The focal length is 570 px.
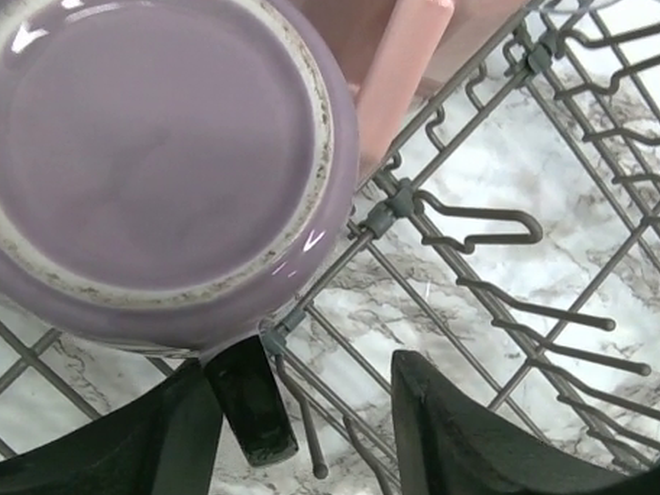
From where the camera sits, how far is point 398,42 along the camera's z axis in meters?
0.155

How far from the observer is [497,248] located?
1.040ft

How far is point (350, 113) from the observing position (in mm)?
117

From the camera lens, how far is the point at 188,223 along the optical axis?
11.0cm

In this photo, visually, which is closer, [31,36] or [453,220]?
[31,36]

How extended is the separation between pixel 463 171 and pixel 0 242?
0.248 meters

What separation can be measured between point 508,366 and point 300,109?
0.250 metres

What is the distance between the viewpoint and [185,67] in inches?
4.53

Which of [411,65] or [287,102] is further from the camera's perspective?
[411,65]

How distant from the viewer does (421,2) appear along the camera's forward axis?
15.0 centimetres

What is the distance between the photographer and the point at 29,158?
0.109 metres

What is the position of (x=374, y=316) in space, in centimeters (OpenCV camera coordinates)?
(2.3, 3.6, 29.1)

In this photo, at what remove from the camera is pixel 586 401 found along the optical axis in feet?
1.102

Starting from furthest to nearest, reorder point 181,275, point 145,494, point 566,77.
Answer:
point 566,77 → point 181,275 → point 145,494

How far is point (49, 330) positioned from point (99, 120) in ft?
0.514

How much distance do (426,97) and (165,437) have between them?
167 mm

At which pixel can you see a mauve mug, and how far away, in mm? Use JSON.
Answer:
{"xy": [142, 141], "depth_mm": 112}

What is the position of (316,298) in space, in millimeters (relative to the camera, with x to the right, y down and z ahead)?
(-7, 26, 281)
